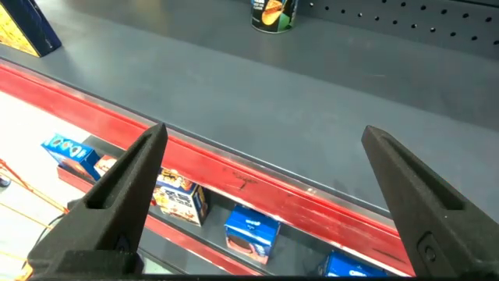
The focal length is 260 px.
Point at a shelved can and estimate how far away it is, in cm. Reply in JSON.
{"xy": [273, 12], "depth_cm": 37.1}
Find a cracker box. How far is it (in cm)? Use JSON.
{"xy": [75, 155], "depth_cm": 61.4}
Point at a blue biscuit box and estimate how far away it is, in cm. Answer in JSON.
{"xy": [252, 229], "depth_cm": 45.4}
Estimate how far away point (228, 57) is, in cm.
35.4
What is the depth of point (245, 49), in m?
0.366
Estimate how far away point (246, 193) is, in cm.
27.6
